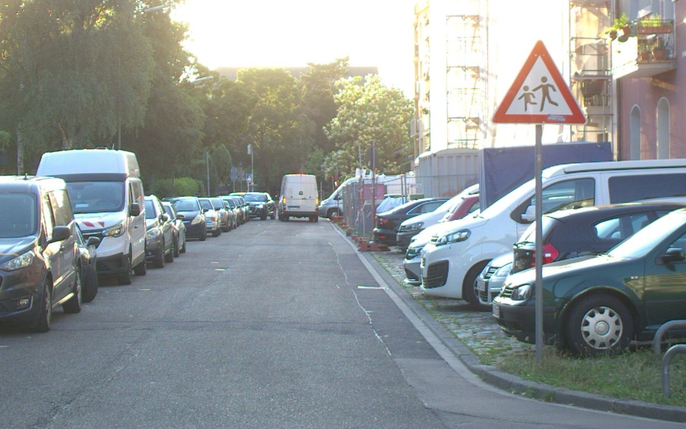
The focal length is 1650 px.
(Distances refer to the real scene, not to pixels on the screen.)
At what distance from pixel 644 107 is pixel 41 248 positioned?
88.4 feet

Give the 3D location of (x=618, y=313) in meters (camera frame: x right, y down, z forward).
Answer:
(2.52, 0.90, 15.11)

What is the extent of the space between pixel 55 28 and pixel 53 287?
42260 mm

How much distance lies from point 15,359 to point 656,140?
95.1 ft

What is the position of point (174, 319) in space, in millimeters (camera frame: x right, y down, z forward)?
(-2108, 1302, 20569)

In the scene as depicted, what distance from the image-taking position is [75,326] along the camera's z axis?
19525mm

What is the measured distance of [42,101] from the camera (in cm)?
6285

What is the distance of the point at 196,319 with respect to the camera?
20646mm

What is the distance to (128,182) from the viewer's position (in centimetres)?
2962

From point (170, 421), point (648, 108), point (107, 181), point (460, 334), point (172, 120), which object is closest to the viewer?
point (170, 421)

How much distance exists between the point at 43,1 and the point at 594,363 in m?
47.9

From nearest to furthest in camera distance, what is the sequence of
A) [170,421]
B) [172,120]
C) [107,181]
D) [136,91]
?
[170,421], [107,181], [136,91], [172,120]

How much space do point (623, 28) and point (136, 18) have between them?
24960mm

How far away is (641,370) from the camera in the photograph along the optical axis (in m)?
14.1

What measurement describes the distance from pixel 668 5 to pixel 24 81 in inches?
1450

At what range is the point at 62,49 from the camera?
60390mm

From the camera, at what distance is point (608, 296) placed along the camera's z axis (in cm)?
1534

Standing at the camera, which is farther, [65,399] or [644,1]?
[644,1]

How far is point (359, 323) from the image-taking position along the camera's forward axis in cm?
2065

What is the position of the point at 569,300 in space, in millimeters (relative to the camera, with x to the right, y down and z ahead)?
(2063, 775, 15056)

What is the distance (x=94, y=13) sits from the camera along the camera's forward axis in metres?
58.7

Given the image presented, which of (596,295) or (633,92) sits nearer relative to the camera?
(596,295)

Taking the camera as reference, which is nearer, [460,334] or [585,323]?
[585,323]
